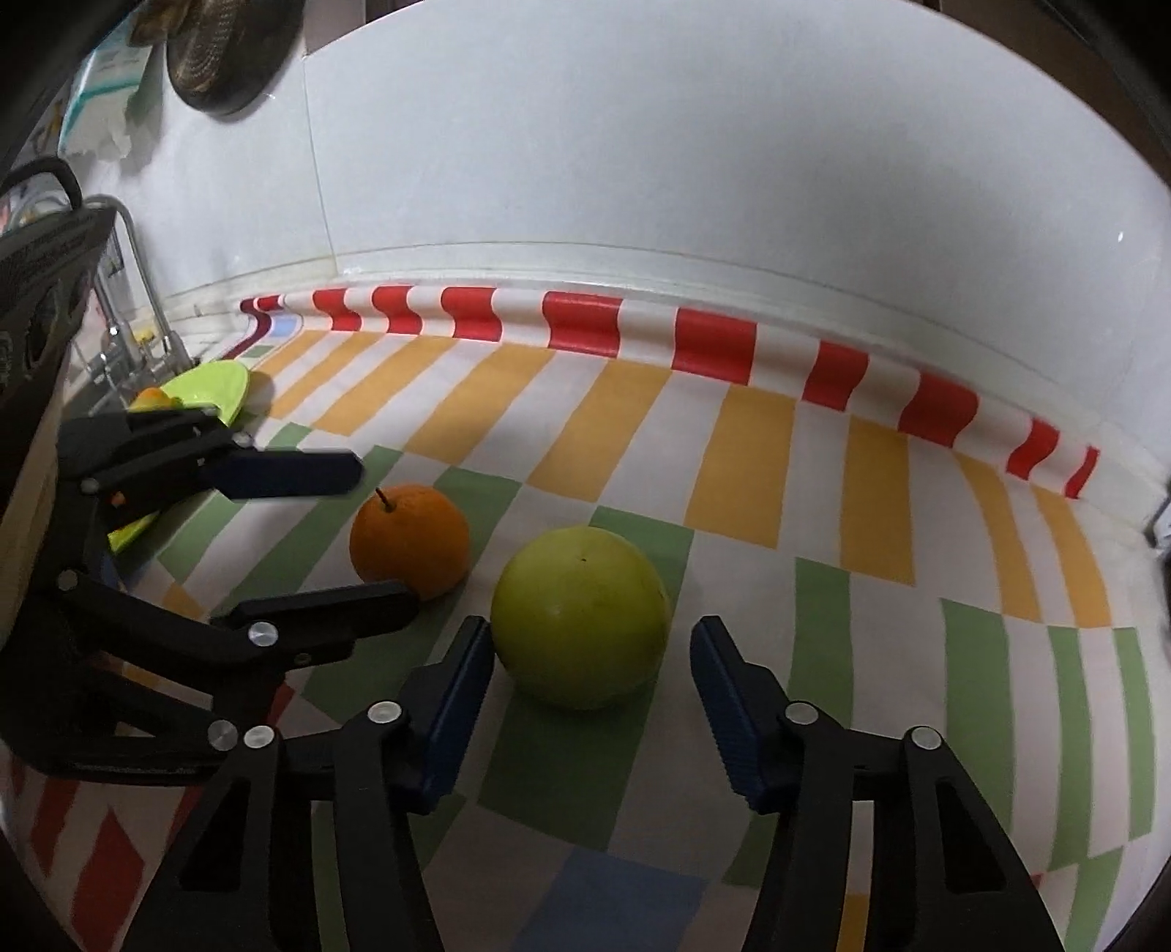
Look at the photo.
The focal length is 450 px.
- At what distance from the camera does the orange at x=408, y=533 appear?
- approximately 0.127 meters
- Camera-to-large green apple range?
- approximately 0.099 meters
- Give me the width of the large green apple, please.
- approximately 0.045 meters
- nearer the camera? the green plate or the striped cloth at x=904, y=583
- the striped cloth
